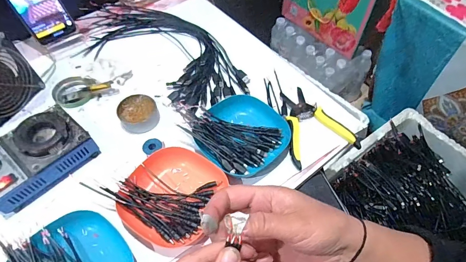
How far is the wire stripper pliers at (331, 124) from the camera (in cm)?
52.9
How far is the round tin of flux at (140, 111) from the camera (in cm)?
51.7
